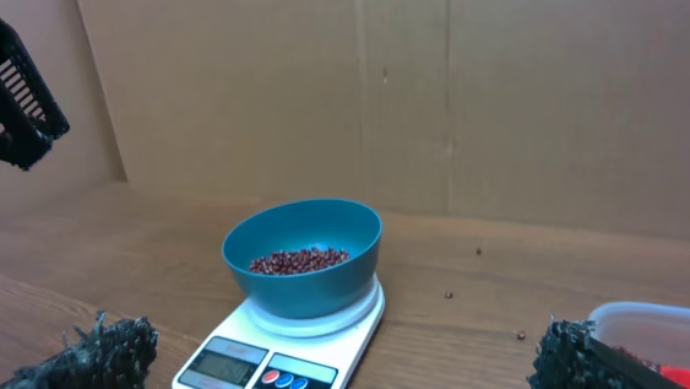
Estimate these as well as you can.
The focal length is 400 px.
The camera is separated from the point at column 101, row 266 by 61.9 centimetres.
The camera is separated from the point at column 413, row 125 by 62.9 centimetres.
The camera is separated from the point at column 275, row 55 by 68.9 centimetres.
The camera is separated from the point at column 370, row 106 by 64.8 centimetres.
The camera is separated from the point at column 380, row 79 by 62.4 centimetres.
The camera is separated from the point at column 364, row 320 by 40.1 centimetres.
